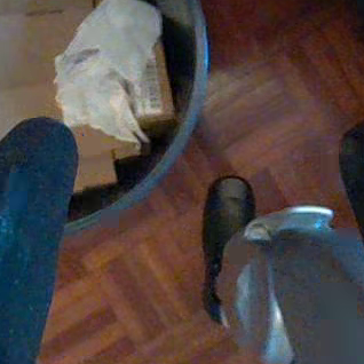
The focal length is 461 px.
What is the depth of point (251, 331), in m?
0.316
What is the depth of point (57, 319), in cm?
63.1
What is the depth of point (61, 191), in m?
0.088
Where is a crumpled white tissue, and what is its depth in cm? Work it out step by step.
Pixel: (109, 66)
Opposite edges: (56, 57), (156, 73)
Size in pixels = sqrt((156 - 56)**2 + (73 - 57)**2) = 101 px
Real size ~ 11.4 cm
Depth = focal length * real size / size in pixels = 461 * 11.4 / 101 = 52.0 cm
